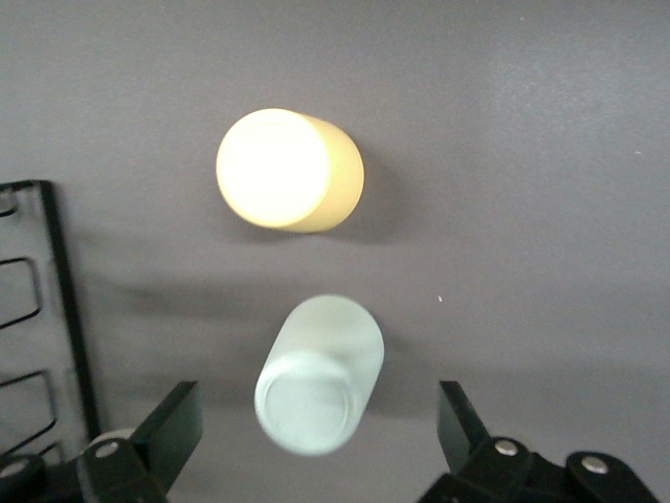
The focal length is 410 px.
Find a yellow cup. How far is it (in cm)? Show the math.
Pixel: (289, 168)
Endpoints: (276, 228), (303, 114)
Size in pixels = sqrt((303 - 276)^2 + (228 - 114)^2) = 117 px
Physical size: about 5.6 cm
Depth = focal length * physical size / size in pixels = 410 * 5.6 / 117 = 19.6 cm
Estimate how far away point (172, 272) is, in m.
0.296
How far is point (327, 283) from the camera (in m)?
0.284
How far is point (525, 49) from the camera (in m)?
0.248
